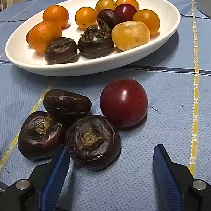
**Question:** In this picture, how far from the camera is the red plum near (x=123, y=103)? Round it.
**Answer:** approximately 5 inches

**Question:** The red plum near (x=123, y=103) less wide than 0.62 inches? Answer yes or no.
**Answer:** no

